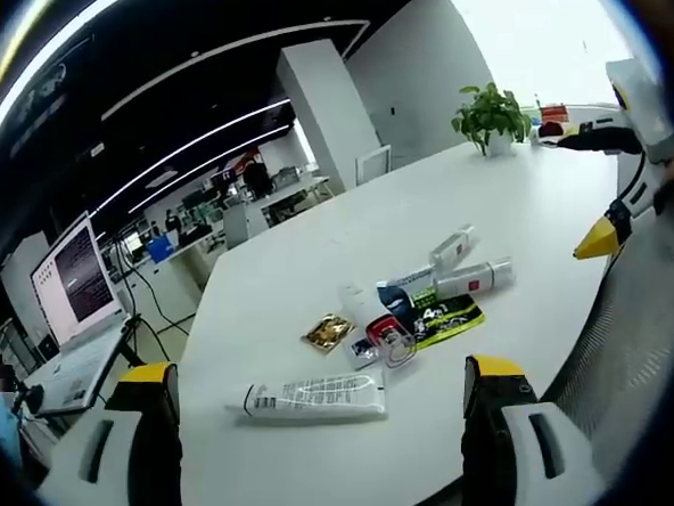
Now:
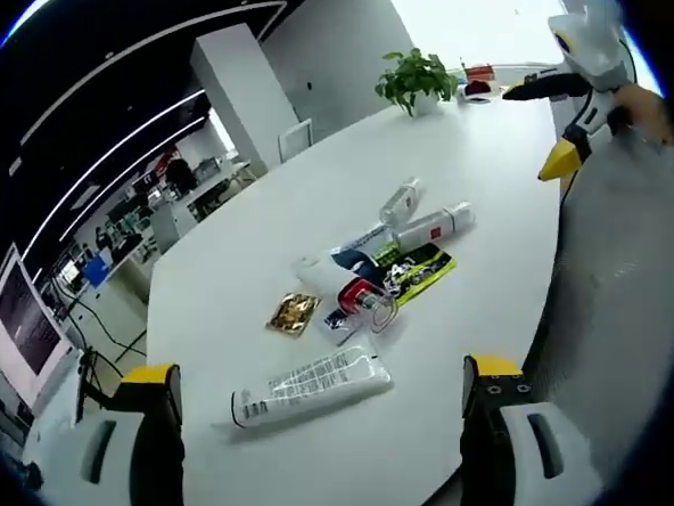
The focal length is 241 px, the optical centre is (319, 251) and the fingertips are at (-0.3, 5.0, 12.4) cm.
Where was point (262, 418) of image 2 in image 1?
[269, 412]
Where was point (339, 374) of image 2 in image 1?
[345, 394]
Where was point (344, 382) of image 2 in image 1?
[346, 403]
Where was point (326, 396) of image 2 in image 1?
[327, 410]
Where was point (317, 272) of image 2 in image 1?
[357, 302]
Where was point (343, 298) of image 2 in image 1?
[371, 329]
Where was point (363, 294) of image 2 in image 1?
[389, 330]
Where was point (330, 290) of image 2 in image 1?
[364, 320]
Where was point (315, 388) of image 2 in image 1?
[320, 401]
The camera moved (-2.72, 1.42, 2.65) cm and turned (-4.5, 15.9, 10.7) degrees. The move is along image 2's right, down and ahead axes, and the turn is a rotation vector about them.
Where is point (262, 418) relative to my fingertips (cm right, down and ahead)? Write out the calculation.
Same point in image 1: (269, 412)
Lens distortion: too large to triangulate
Depth ≈ 18.4 cm
Right of the camera ≈ -5.5 cm
Down from the camera ≈ 15.9 cm
From the fingertips = (right, down, depth) - fingertips = (-5.5, 15.9, 18.4) - (-0.3, 5.0, 12.4) = (-5.2, 10.9, 6.0) cm
Would closing now pinch that exact spot? no
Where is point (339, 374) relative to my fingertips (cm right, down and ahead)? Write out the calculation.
Same point in image 1: (345, 394)
Lens distortion: too large to triangulate
Depth ≈ 19.9 cm
Right of the camera ≈ 1.8 cm
Down from the camera ≈ 11.2 cm
From the fingertips = (right, down, depth) - fingertips = (1.8, 11.2, 19.9) - (-0.3, 5.0, 12.4) = (2.1, 6.2, 7.5) cm
Would closing now pinch that exact spot? no
